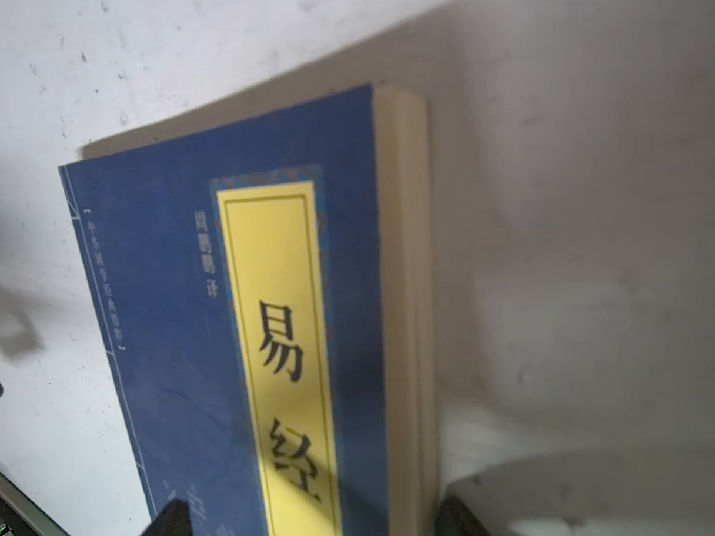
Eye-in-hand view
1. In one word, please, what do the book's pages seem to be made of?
Paper
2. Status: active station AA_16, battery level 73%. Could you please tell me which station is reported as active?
The active station is AA_16.
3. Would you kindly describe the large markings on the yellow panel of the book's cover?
The yellow panel has two large dark Chinese characters, 易经, written one above the other.
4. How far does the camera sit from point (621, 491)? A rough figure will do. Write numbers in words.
Three inches
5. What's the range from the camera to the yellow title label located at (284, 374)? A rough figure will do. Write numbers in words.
Three inches
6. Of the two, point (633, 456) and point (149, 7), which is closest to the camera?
Point (633, 456)
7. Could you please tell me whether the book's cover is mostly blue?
Yes, it is mostly blue.
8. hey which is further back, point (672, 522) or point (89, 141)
Point (89, 141)
